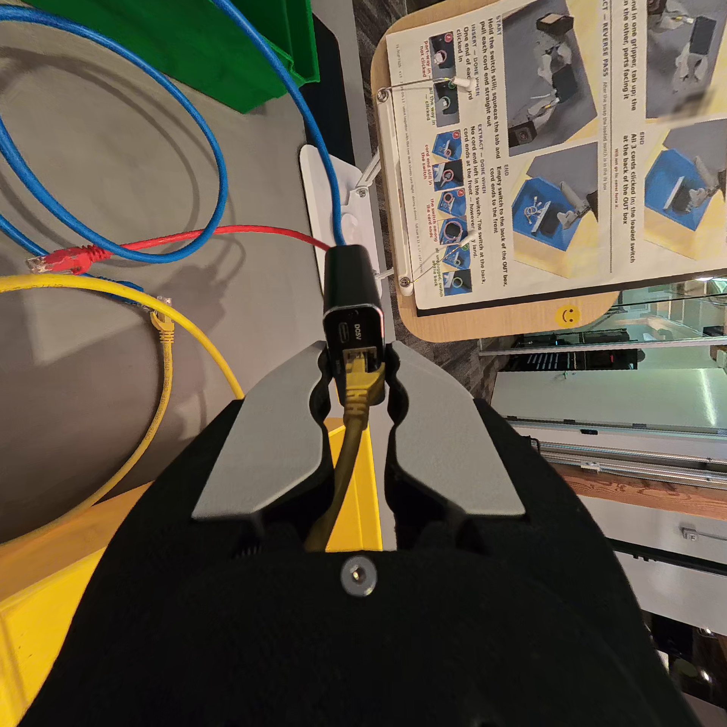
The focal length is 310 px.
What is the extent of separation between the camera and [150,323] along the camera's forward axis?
10.38 inches

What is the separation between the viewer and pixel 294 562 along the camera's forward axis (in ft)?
0.171

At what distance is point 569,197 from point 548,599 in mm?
383

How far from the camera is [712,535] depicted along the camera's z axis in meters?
3.621

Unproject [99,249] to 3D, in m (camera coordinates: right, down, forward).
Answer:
(-0.177, -0.076, 0.204)

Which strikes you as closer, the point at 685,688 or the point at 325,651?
the point at 325,651

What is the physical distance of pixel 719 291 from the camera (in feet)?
11.661

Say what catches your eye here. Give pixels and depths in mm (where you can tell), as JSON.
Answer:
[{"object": "red cord", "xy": [177, 236]}, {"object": "instruction board", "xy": [551, 157], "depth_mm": 310}, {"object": "blue cord", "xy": [202, 127]}, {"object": "black switch", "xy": [348, 283], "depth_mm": 115}, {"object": "yellow ethernet plug", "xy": [359, 381], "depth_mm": 108}, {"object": "white stand", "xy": [326, 189]}]

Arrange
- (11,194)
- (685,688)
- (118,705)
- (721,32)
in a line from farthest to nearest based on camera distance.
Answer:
(685,688)
(721,32)
(11,194)
(118,705)

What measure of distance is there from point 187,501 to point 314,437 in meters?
0.031

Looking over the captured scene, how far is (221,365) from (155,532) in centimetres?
19.7

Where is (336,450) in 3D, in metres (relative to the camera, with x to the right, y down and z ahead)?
(-0.031, 0.102, 0.359)

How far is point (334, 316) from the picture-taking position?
10.5 cm

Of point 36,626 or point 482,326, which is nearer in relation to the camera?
point 36,626

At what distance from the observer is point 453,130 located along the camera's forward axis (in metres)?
0.323

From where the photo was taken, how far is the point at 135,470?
9.91 inches

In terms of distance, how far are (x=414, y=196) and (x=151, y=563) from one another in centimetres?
37.4

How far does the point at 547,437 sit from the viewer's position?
148.65 inches
